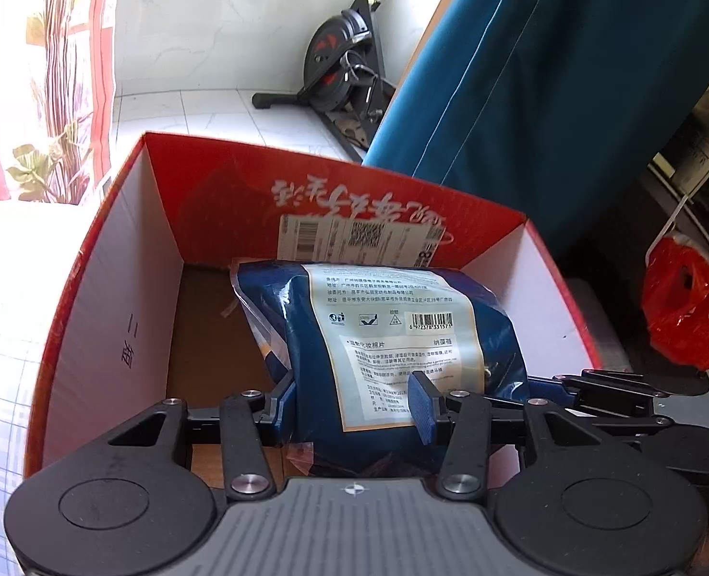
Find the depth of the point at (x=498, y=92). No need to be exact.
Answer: roughly 0.27 metres
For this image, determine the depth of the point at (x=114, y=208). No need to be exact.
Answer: roughly 0.15 metres
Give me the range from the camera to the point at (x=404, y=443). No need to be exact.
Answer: roughly 0.14 metres
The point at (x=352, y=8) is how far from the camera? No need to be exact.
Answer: roughly 1.17 metres
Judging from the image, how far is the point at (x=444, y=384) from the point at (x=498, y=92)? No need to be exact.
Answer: roughly 0.27 metres
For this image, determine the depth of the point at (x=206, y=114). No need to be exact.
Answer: roughly 1.36 metres
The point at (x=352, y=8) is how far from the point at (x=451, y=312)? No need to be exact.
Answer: roughly 1.54 metres
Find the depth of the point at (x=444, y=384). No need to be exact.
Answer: roughly 0.17 metres
